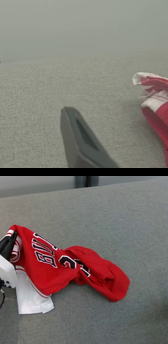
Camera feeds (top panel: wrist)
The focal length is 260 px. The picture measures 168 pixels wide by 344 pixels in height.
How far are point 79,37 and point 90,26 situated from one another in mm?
41

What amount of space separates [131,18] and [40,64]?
1.394ft

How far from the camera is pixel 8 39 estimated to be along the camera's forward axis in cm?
70.6

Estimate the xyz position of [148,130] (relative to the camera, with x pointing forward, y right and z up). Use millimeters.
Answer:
(295, 64, -48)

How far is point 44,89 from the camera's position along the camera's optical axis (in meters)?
0.347

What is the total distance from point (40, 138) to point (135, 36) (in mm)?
609

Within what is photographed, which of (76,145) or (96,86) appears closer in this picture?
(76,145)

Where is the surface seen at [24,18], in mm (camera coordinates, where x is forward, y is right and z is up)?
(687, -155, 176)

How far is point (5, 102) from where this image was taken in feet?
1.028

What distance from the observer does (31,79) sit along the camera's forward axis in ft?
1.231

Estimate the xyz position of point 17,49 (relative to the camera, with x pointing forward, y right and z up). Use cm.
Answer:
(73.0, -18.5, 10.0)

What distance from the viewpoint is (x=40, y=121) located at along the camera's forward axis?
28.6cm

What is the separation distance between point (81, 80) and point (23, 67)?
10.1 cm

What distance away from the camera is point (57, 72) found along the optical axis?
397 mm

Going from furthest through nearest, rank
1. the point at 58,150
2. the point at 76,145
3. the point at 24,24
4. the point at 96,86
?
the point at 24,24 → the point at 96,86 → the point at 58,150 → the point at 76,145

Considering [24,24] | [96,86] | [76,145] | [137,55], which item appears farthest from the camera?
[24,24]

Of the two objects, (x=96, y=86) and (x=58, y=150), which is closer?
(x=58, y=150)

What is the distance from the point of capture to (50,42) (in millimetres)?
746

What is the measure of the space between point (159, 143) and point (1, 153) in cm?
15.4

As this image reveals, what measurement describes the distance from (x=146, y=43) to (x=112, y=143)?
1.983 feet

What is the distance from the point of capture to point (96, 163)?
8.1cm

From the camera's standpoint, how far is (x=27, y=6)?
0.674m
